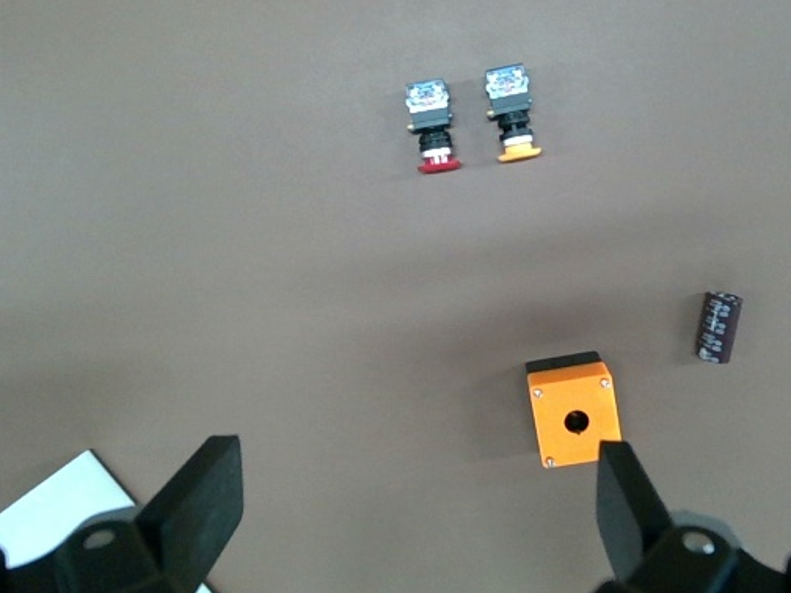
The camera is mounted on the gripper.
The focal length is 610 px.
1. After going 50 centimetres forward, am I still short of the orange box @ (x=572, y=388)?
No
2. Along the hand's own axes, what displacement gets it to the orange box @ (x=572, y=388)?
Move 106 millimetres to the right, 115 millimetres down and 350 millimetres forward.
